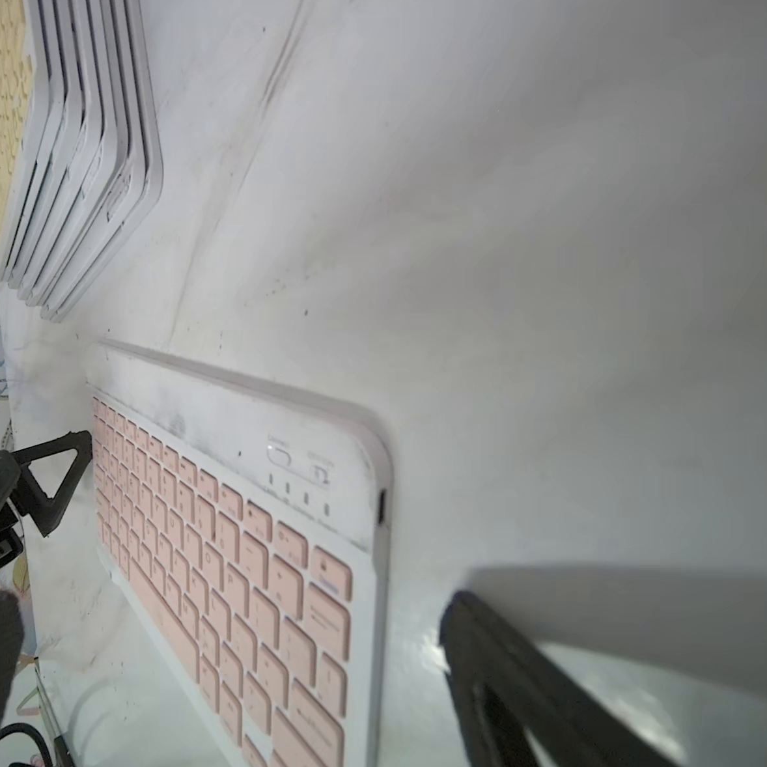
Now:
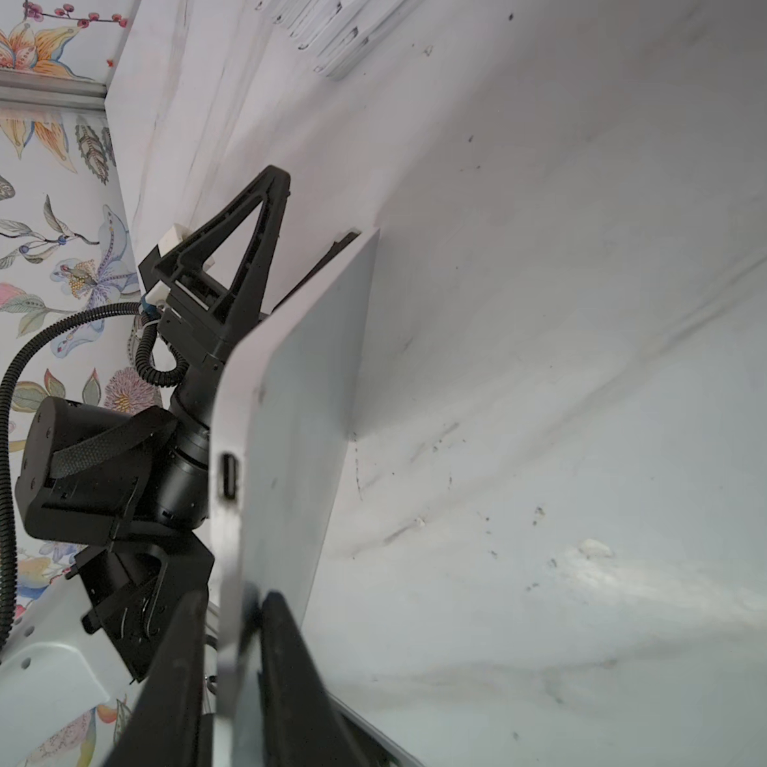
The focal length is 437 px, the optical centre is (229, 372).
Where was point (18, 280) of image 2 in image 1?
out of view
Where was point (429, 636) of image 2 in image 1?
[107, 748]
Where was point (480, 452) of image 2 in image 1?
[108, 616]
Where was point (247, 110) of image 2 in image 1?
[33, 309]
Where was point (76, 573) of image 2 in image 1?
moved
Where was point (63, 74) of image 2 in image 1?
out of view
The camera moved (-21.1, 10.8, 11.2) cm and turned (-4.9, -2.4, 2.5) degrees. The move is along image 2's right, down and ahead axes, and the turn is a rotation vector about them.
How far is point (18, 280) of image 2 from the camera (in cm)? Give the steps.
In image 1: out of view, so can't triangulate
Estimated depth ≈ 63.7 cm
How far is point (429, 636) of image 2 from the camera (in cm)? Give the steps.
In image 1: (107, 748)
Lens distortion: small, but non-square pixels can throw off triangulation
Estimated depth ≈ 29.4 cm
